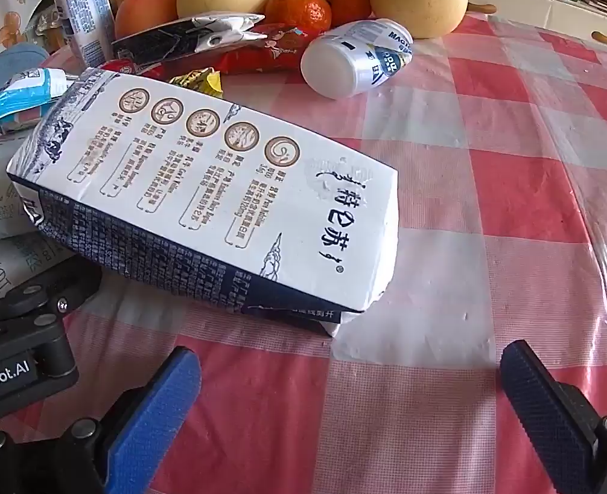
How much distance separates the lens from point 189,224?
0.10 m

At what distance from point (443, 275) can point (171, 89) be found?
0.12m

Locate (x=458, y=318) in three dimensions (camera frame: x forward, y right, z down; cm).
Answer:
(11.8, 5.3, 2.5)

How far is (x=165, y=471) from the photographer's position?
0.10 metres

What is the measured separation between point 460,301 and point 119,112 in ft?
0.46

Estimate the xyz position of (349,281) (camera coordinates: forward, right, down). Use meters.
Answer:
(0.100, 0.012, 0.010)

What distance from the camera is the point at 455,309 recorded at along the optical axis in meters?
0.12

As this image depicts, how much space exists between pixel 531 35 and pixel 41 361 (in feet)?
1.36

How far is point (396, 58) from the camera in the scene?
0.651 ft

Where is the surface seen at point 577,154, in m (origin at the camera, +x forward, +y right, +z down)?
(0.161, 0.152, -0.053)

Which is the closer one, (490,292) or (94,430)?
(94,430)

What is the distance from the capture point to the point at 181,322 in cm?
13.0

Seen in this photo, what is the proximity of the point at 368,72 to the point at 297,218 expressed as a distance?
4.91 inches

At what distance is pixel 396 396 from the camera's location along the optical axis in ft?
0.35

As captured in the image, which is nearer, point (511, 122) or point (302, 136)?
point (302, 136)

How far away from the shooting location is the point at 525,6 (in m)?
0.90

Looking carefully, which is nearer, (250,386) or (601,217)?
(250,386)

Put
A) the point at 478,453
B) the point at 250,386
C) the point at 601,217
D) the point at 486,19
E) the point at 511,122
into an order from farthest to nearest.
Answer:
the point at 486,19, the point at 511,122, the point at 601,217, the point at 250,386, the point at 478,453

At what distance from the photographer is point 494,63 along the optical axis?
0.745 ft

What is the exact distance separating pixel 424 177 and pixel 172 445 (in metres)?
0.15

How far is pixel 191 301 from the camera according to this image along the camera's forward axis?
0.14 m

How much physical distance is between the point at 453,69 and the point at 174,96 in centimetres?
19.4

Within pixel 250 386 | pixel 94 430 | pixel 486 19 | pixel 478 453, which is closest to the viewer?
pixel 94 430
